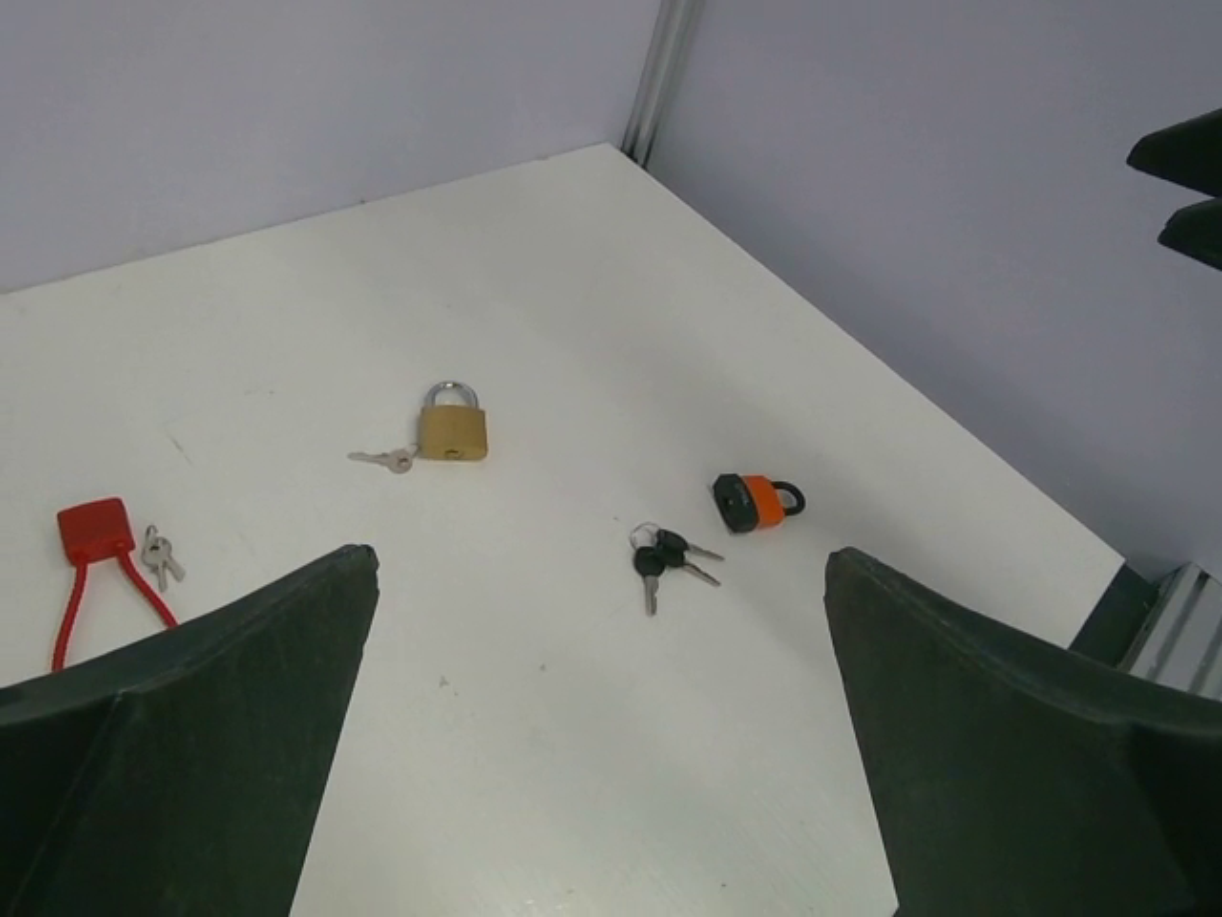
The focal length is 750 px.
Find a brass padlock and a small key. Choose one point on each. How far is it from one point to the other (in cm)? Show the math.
Brass padlock: at (451, 434), depth ≈ 53.9 cm
Small key: at (396, 459), depth ≈ 53.0 cm
Difference across the image ≈ 4.2 cm
Depth difference = 53.9 - 53.0 = 0.9 cm
Distance = √(difference across the image² + depth difference²) = √(4.2² + 0.9²) = 4.3 cm
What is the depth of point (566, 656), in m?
0.472
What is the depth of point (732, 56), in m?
0.785
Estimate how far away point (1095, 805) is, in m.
0.067
